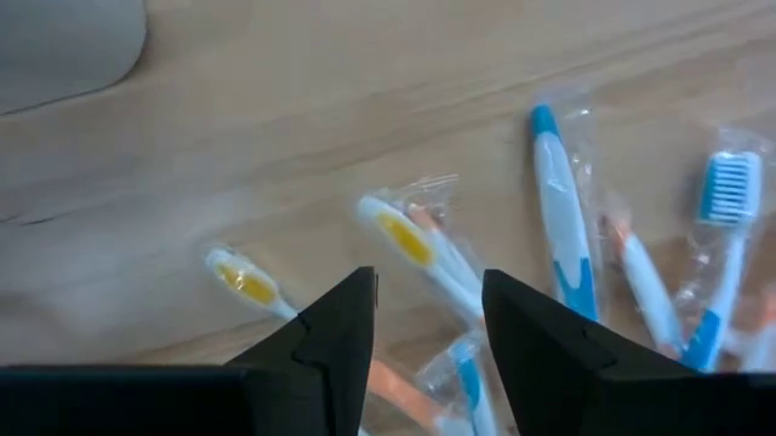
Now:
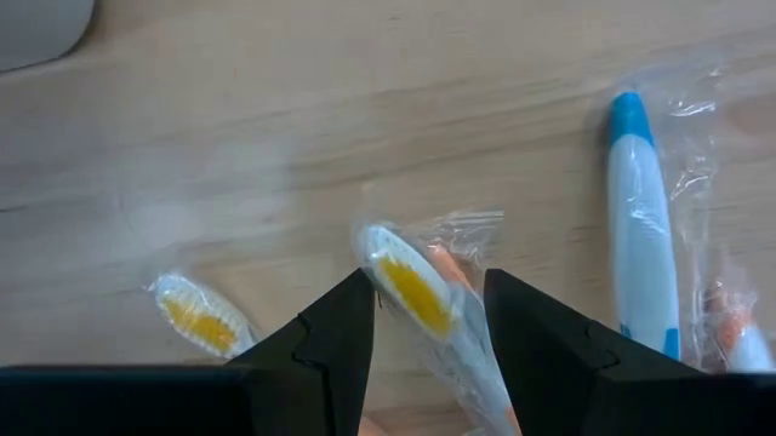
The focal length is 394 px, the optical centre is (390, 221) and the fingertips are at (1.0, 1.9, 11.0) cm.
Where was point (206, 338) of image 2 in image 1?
[253, 295]
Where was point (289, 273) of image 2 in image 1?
[305, 240]
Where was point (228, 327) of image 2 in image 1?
[266, 287]
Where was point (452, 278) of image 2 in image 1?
[428, 226]
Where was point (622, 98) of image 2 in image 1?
[539, 108]
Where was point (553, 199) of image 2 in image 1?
[495, 163]
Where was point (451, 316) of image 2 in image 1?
[431, 254]
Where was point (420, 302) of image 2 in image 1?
[410, 244]
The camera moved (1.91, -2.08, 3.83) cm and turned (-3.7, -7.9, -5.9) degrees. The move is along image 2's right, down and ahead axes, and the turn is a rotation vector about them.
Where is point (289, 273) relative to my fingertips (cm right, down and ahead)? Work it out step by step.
Match in image 1: (305, 240)
Lens distortion: small
With the camera's turn undone = (305, 240) rotated by (3.7, 7.9, 5.9) degrees = (360, 209)
Shift in x = 360 - 289 = 71 px
Pixels from centre = 360 - 390 = -30 px
Depth = (focal length · move right - pixels from centre · move ahead) / shift = (394 · 1.91 - (-30) · 3.83) / 71 = (752.54 - (-114.9)) / 71 = 867.44 / 71 = 12.2 cm
Right of the camera = (x - centre x) · depth / focal length = (289 - 390) · 12.2 / 394 = -3.1 cm
Down from the camera = (y - centre y) · depth / focal length = (273 - 221) · 12.2 / 394 = 1.6 cm
From the fingertips = (right, down, depth) - fingertips = (-3.1, 1.6, 12.2) - (1.0, 1.9, 11.0) = (-4.1, -0.3, 1.2) cm
Between the fingers? maybe
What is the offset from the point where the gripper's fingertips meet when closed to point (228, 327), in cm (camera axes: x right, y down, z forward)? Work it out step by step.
Match in image 1: (266, 287)
Lens distortion: small
With the camera's turn undone = (266, 287) rotated by (3.7, 7.9, 5.9) degrees = (320, 250)
Shift in x = 320 - 228 = 92 px
Pixels from centre = 320 - 390 = -70 px
Depth = (focal length · move right - pixels from centre · move ahead) / shift = (394 · 1.91 - (-70) · 3.83) / 92 = (752.54 - (-268.1)) / 92 = 1020.64 / 92 = 11.1 cm
Right of the camera = (x - centre x) · depth / focal length = (228 - 390) · 11.1 / 394 = -4.6 cm
Down from the camera = (y - centre y) · depth / focal length = (327 - 221) · 11.1 / 394 = 3.0 cm
From the fingertips = (right, down, depth) - fingertips = (-4.6, 3.0, 11.1) - (1.0, 1.9, 11.0) = (-5.6, 1.1, 0.1) cm
Between the fingers? no
